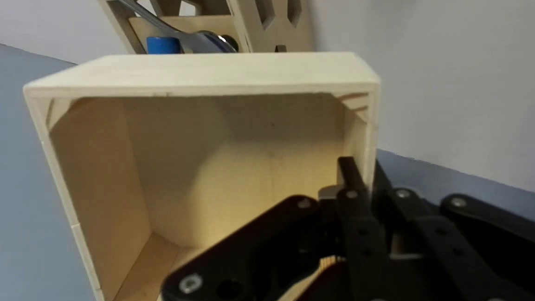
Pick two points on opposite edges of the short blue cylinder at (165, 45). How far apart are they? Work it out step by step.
Physical size ~ 3.2 cm
Edge pixels: (146, 45), (180, 45)
Size in pixels = 180 - 146 = 34 px
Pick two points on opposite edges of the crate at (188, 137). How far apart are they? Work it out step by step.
Physical size ~ 14.2 cm
Edge pixels: (63, 202), (378, 92)
Size in pixels = sqrt((378 - 63)**2 + (202 - 92)**2) = 334 px
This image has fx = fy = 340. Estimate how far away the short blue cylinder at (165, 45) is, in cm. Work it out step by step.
Depth = focal length * physical size / size in pixels = 340 * 3.2 / 34 = 32.0 cm
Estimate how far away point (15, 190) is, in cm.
43.7
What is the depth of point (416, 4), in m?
0.352
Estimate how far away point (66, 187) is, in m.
0.147
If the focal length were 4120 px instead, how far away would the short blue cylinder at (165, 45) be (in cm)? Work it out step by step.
Depth = focal length * physical size / size in pixels = 4120 * 3.2 / 34 = 387.8 cm
